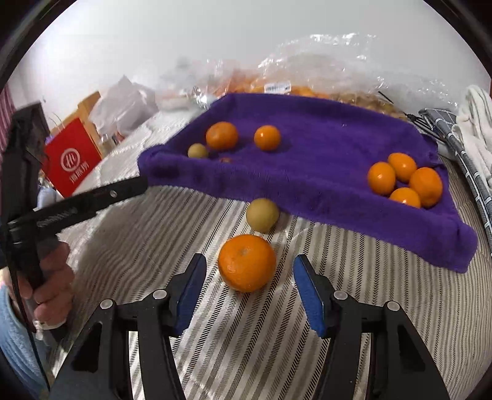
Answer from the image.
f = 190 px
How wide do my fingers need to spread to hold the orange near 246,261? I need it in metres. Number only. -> 0.037
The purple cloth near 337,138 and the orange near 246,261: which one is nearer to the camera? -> orange
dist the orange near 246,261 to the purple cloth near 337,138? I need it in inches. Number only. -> 8.4
